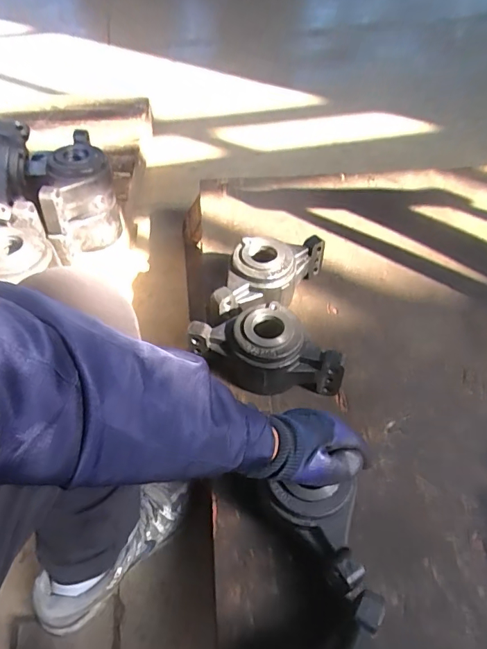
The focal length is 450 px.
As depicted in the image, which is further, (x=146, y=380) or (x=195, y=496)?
(x=195, y=496)

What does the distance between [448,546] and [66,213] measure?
0.779m

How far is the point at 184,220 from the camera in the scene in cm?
110.5

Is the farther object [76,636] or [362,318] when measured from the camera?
[362,318]

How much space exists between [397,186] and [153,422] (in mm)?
894

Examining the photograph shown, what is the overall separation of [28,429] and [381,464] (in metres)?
0.503

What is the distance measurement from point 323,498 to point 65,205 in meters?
0.643

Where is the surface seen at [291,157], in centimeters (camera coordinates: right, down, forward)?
(13.5, -46.9, 126.5)

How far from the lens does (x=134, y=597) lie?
2.052 ft

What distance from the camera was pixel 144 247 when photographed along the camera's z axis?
109.7 centimetres

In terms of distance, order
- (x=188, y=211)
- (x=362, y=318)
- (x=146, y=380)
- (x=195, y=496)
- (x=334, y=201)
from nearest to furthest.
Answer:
1. (x=146, y=380)
2. (x=195, y=496)
3. (x=362, y=318)
4. (x=334, y=201)
5. (x=188, y=211)

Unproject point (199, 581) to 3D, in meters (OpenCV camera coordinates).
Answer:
(-0.061, 0.359, 0.629)

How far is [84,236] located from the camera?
851 mm

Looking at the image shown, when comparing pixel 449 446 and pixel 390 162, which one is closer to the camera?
pixel 449 446

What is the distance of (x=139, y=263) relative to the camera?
1054 millimetres

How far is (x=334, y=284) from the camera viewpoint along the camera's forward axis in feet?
2.696

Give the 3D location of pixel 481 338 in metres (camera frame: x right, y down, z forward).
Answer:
(0.386, 0.022, 0.731)

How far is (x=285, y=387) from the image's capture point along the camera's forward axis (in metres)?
0.686

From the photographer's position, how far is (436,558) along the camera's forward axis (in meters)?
0.544

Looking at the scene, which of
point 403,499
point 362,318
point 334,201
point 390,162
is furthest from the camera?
point 390,162

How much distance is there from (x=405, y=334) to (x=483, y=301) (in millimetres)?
160

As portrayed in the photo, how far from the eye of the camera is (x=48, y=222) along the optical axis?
30.35 inches

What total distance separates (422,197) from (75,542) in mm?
930
